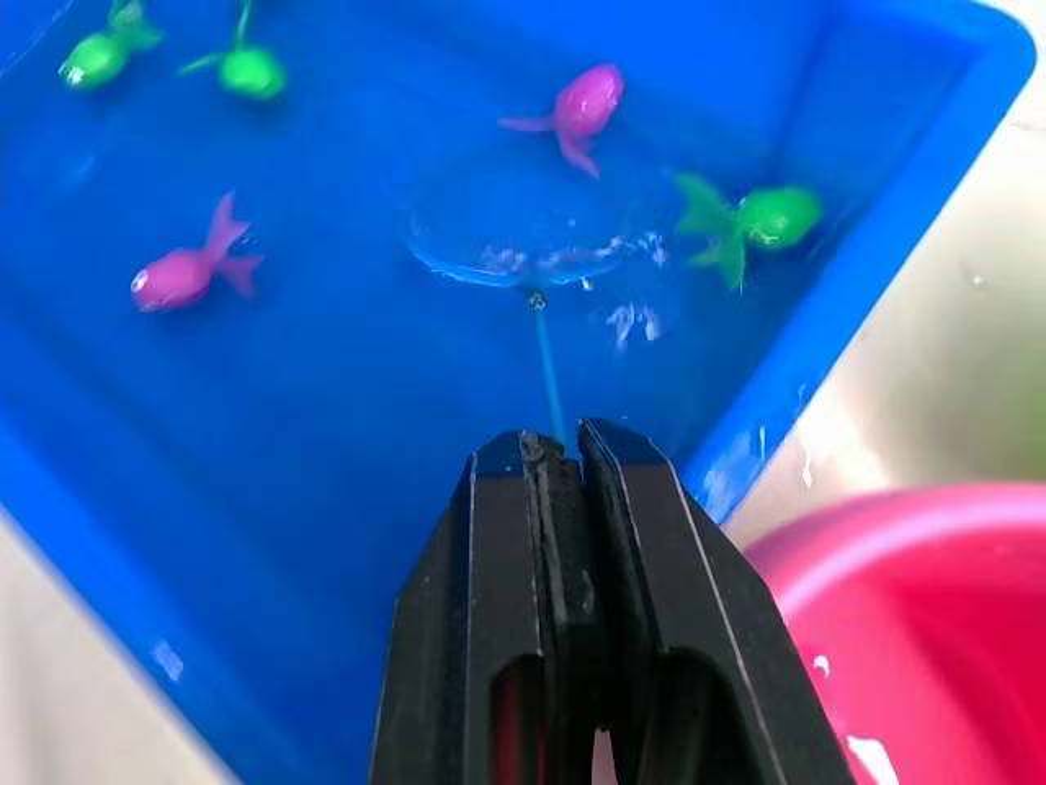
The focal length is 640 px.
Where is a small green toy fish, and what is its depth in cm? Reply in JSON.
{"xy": [772, 219], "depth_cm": 17.2}
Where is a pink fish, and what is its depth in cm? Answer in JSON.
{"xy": [590, 98], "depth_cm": 18.3}
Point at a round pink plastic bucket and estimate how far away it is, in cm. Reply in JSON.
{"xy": [909, 654], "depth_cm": 15.0}
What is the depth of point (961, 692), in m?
0.15
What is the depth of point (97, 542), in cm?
9.9
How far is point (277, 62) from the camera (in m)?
0.22
